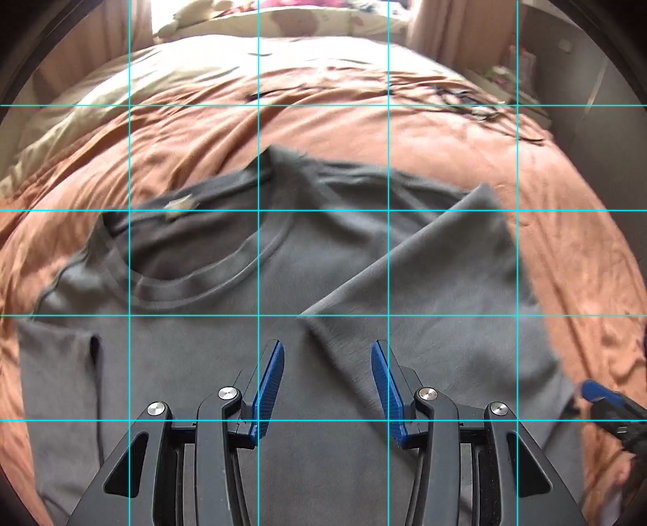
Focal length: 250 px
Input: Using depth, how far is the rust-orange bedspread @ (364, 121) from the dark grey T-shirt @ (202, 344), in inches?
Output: 10.2 inches.
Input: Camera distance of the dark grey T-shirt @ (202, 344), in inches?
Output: 5.2 inches.
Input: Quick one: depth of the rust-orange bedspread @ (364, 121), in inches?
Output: 9.1 inches.
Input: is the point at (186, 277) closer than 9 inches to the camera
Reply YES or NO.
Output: YES.
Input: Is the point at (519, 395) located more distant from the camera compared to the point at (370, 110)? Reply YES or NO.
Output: NO.
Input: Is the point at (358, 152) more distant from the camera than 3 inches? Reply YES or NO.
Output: YES.
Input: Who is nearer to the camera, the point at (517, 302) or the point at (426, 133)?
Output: The point at (517, 302).
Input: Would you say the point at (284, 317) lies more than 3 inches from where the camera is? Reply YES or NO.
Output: YES.
